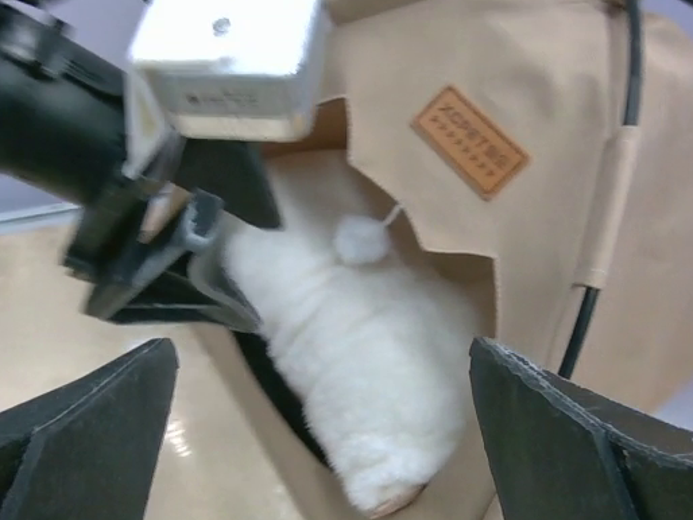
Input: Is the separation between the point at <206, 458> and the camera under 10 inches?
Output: No.
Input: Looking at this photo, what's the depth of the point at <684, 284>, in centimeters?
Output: That's 35.4 centimeters.
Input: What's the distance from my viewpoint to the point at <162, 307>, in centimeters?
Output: The camera is 22.7 centimeters from the point at <162, 307>.
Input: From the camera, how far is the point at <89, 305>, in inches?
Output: The depth is 8.5 inches.
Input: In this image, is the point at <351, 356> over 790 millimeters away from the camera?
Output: No.
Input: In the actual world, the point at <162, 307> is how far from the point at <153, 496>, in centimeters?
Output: I'd say 22.8 centimeters.
